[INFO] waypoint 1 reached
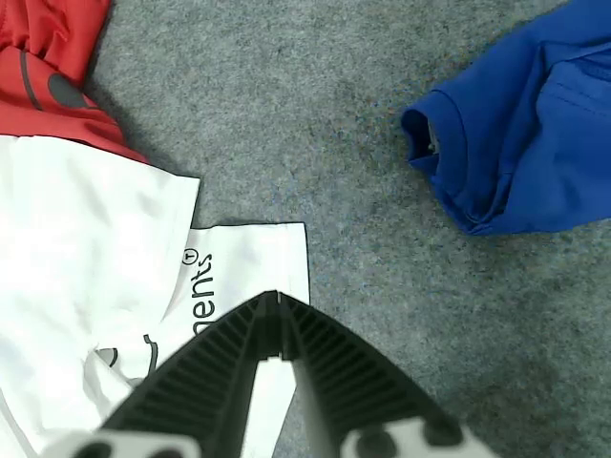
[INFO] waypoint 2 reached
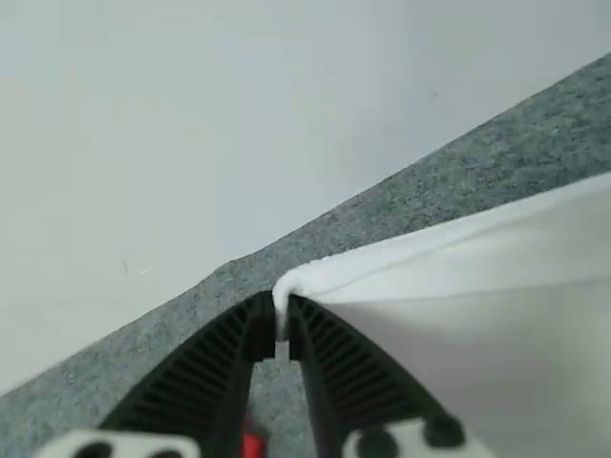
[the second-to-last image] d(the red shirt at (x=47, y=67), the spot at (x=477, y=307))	0.322m
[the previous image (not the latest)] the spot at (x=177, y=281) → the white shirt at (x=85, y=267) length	0.053m
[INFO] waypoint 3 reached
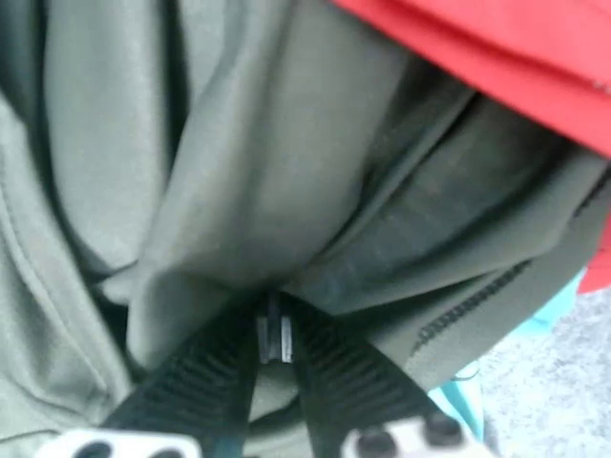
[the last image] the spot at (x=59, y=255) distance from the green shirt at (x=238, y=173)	0.046m
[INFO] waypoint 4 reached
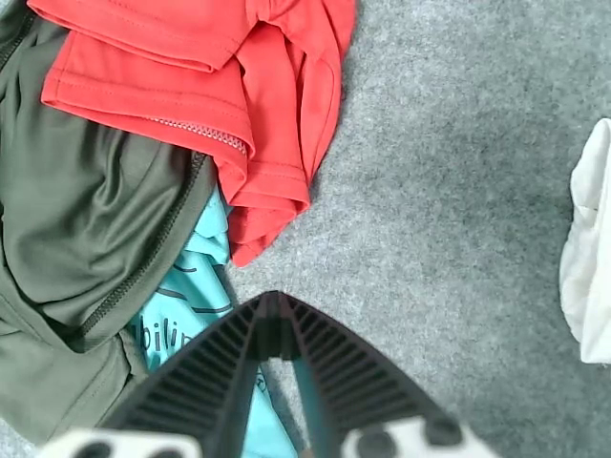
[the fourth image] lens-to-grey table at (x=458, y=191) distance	0.246m
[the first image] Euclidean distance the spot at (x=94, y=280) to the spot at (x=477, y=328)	0.229m
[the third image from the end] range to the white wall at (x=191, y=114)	0.221m
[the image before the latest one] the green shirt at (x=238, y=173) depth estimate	0.086m
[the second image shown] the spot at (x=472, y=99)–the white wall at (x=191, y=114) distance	0.162m
